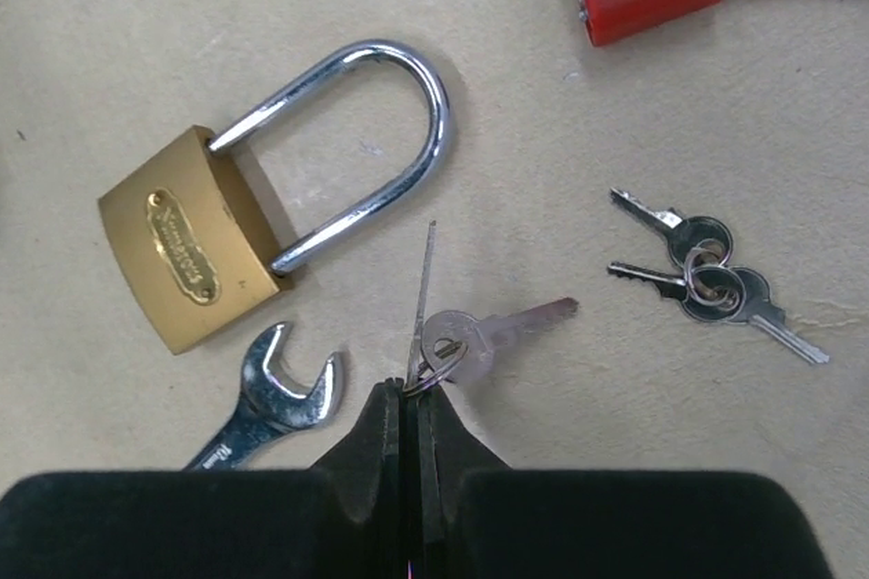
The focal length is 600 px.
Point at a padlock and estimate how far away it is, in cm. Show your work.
Position in the image: (203, 258)
Edge pixels: (126, 278), (441, 83)
Apparent size = √((441 - 126)² + (278 - 83)²) = 370 px
True size ≈ 11.2 cm
Distance = focal length · true size / apparent size = 600 · 11.2 / 370 = 18.2 cm
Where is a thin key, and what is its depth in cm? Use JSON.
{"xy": [759, 313], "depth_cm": 14.6}
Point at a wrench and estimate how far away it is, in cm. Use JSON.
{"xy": [284, 407], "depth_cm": 18.4}
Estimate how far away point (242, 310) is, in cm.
17.7
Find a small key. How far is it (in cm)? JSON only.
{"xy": [682, 230], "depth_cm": 14.9}
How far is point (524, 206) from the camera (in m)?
0.16
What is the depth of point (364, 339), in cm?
18.0
